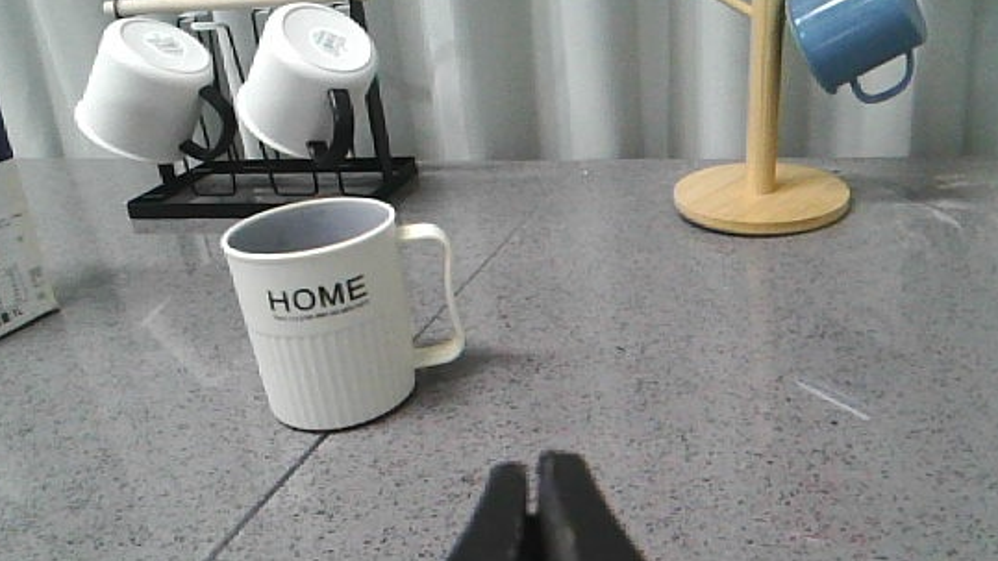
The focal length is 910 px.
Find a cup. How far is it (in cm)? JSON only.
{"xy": [315, 265], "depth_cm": 41.0}
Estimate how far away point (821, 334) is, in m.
0.49
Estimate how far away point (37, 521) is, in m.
0.41
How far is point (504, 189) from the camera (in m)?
0.78
